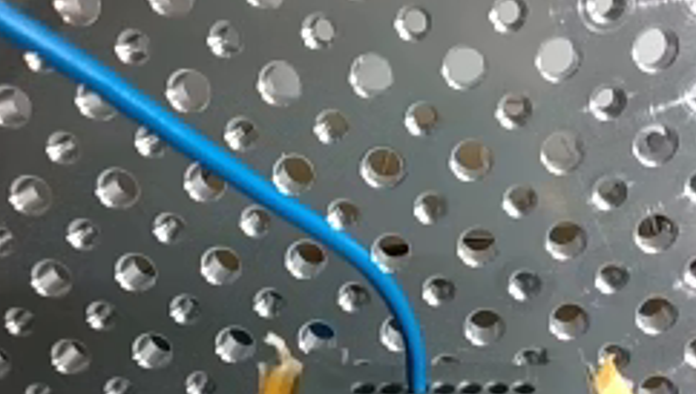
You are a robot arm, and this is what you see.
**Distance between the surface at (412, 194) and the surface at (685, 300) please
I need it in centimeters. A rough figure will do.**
7 centimeters

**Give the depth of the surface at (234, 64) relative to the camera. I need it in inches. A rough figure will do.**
8 inches

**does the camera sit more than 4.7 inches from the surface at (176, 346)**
Yes

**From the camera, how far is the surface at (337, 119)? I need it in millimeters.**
194 millimeters

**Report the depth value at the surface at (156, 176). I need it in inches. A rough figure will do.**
8 inches

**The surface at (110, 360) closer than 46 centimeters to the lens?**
Yes

